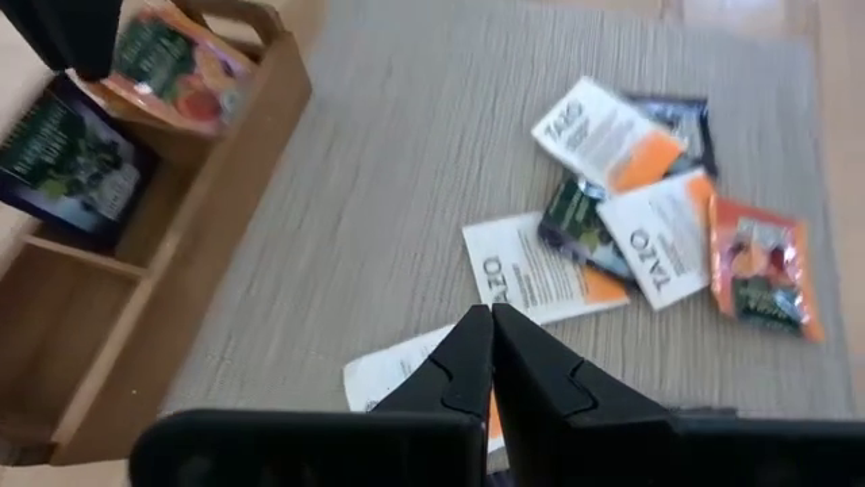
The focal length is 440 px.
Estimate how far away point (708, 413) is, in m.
0.225
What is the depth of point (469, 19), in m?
0.329
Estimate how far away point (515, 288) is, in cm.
24.7
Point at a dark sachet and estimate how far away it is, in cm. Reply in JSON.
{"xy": [61, 154], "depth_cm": 20.8}
